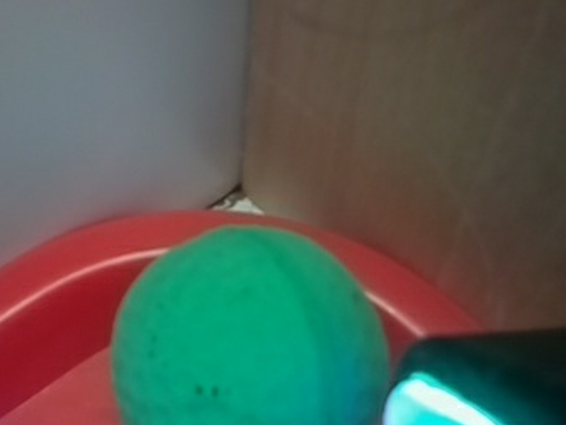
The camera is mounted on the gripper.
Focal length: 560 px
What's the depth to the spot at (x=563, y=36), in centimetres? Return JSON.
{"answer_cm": 6.6}
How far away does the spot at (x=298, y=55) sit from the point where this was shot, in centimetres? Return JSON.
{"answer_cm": 10.2}
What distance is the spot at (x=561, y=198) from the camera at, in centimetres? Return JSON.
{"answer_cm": 7.6}
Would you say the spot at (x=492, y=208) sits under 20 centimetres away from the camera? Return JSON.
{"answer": true}
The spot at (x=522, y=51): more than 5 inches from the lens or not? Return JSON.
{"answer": false}
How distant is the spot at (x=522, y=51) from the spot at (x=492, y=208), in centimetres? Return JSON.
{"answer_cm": 2.3}
